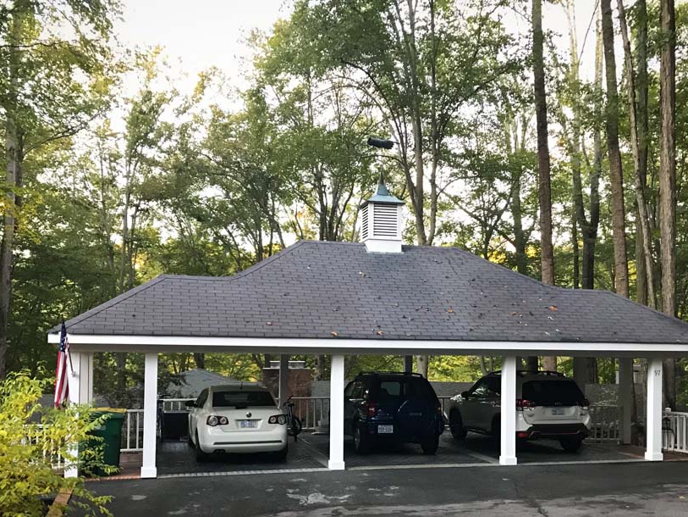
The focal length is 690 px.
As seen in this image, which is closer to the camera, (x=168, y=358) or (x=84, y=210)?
(x=84, y=210)

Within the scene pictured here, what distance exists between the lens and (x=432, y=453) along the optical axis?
13.8 meters

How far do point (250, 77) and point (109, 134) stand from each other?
22.6 feet

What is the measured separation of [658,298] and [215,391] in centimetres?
1891

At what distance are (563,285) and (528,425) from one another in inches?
799

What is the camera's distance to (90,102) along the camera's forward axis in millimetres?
23452

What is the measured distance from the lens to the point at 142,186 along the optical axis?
28.9 metres

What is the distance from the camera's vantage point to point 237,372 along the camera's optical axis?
36.6m

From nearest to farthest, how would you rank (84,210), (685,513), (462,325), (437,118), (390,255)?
(685,513)
(462,325)
(390,255)
(437,118)
(84,210)

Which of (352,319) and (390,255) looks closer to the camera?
(352,319)

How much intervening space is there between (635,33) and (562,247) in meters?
14.4

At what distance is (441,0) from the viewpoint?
80.3 ft

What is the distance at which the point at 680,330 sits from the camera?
1394 cm

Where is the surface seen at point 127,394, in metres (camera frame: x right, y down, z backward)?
(-5.71, 3.58, -18.02)

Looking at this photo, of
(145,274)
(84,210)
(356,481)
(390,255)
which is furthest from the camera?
(145,274)

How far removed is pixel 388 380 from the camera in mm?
13869

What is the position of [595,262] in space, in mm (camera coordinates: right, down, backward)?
(12845, 195, -35376)

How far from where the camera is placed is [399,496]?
9.80 meters

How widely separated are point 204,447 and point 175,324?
2.50 meters

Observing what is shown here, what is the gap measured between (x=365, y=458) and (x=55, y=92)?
14.1 m

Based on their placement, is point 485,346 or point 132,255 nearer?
point 485,346

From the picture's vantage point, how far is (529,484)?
1078 centimetres

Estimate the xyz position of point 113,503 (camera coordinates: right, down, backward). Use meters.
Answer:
(-3.10, 3.29, -9.21)
